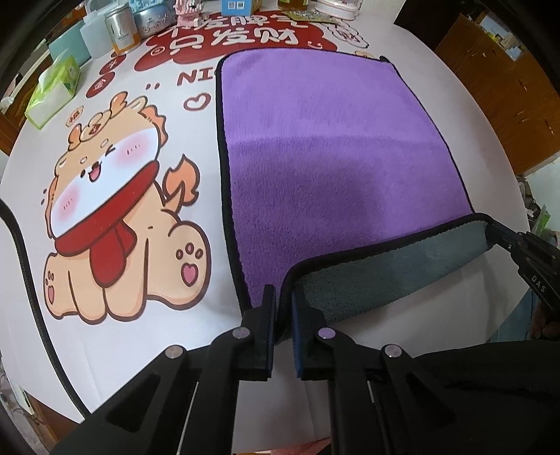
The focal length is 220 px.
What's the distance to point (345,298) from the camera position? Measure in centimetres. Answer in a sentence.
It's 12.6 cm away.
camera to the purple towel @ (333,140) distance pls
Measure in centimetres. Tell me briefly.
Maybe 18.2 cm.
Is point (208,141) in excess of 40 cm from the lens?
No
